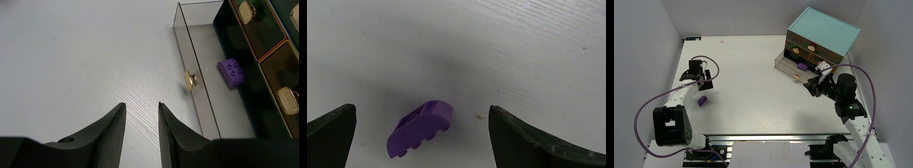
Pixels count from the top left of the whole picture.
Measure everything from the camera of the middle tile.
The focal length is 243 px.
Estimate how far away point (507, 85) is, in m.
0.208
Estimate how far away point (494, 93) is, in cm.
21.2
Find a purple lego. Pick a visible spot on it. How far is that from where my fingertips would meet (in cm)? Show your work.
Where the fingertips would meet: at (420, 110), depth ~ 14.9 cm
Purple lego: at (420, 129), depth ~ 19.8 cm
Forward = object depth - fingertip depth = 19.8 - 14.9 = 4.9 cm
Right of the fingertips ~ -0.2 cm
Down from the fingertips ~ 2.1 cm
Distance = sqrt(forward**2 + right**2 + down**2) = sqrt(4.9**2 + (-0.2)**2 + 2.1**2) = 5.3 cm
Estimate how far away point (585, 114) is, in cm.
20.4
